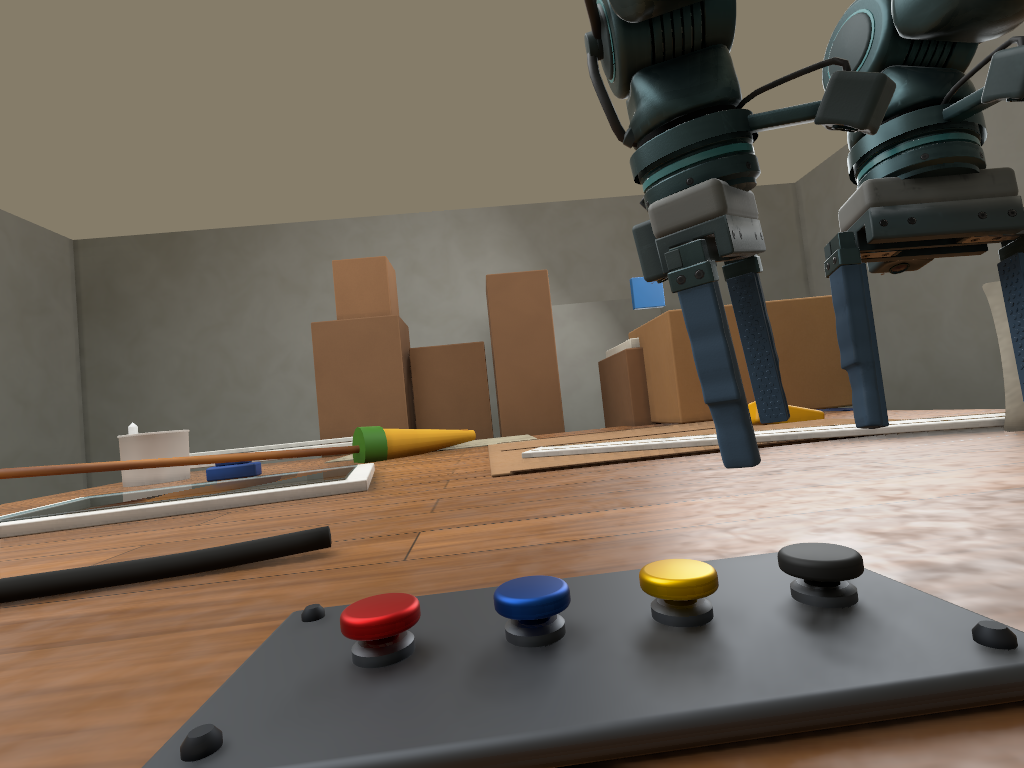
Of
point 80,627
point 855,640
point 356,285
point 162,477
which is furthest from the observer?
point 356,285

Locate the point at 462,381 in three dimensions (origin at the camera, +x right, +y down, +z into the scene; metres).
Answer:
(-0.327, -0.017, 3.460)

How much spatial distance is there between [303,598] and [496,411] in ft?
15.29

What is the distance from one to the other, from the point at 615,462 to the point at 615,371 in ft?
6.58

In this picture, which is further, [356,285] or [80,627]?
[356,285]

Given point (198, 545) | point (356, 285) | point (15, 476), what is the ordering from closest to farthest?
point (198, 545), point (15, 476), point (356, 285)

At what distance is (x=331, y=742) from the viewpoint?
225 mm

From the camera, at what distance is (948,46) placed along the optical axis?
321 millimetres

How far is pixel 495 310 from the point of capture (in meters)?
3.32

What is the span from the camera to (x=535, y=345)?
10.904ft

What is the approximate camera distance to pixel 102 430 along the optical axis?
4.93m

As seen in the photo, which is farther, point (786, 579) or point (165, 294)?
point (165, 294)

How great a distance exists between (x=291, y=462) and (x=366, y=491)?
1850mm

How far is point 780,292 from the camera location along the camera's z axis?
5.36 meters

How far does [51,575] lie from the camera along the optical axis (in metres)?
0.57

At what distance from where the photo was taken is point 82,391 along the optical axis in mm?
4938

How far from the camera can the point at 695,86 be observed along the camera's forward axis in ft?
0.89

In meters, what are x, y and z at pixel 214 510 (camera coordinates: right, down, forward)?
(-0.649, 0.276, 1.141)

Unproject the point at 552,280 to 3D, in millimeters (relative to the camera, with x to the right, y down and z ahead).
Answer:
(406, -1037, 5240)

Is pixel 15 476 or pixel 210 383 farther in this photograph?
pixel 210 383

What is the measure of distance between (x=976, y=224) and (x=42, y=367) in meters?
6.04

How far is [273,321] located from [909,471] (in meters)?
5.23

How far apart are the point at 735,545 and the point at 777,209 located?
19.231ft
